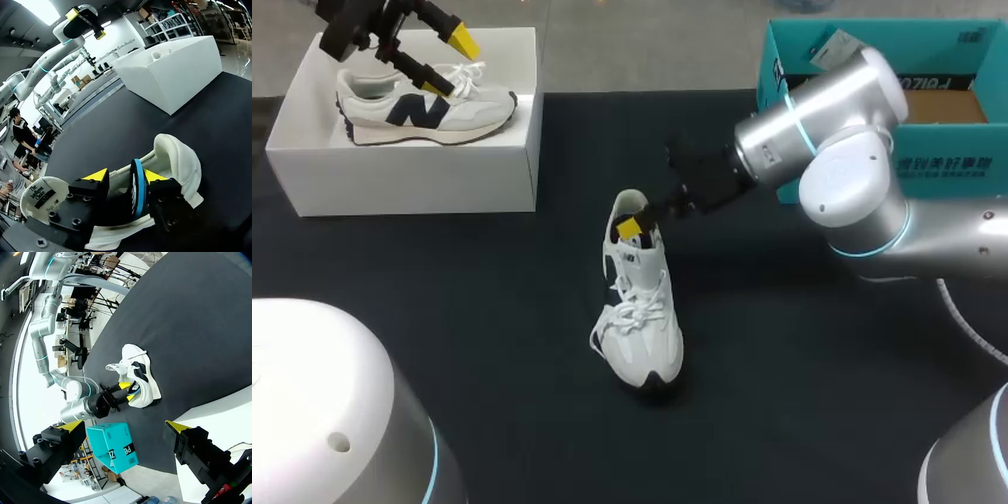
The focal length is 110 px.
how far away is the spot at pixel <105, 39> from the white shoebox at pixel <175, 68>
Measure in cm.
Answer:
Straight line: 435.3 cm.
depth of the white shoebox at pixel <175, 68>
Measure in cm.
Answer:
Maybe 20.5 cm.
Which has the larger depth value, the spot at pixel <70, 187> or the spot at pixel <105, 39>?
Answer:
The spot at pixel <105, 39> is farther.
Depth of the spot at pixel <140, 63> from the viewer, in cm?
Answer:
Depth: 52.8 cm.
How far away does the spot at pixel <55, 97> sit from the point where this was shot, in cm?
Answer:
365.6 cm or so.
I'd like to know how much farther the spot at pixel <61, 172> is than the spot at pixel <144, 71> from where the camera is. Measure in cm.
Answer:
Close to 15.8 cm.
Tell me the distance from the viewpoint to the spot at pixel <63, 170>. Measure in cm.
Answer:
I'd say 37.7 cm.
